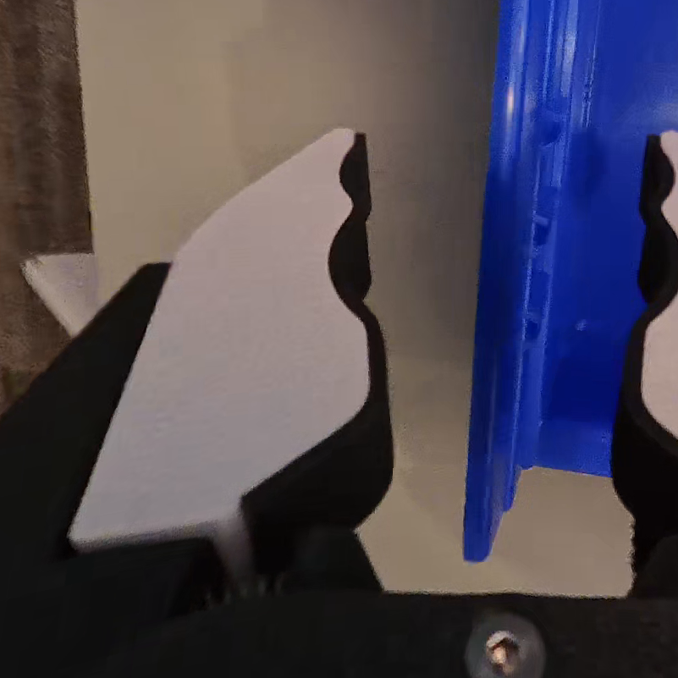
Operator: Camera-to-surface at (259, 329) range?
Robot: 88 millimetres
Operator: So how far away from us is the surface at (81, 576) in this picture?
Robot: 71 millimetres
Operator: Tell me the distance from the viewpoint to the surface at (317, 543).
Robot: 67 millimetres
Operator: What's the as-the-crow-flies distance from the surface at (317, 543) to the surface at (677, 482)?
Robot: 35 millimetres
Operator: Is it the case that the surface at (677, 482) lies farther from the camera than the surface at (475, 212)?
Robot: no
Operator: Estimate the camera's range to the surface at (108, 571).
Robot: 71 millimetres
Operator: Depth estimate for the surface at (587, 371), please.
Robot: 214 millimetres
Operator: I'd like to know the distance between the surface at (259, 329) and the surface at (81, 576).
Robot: 29 millimetres
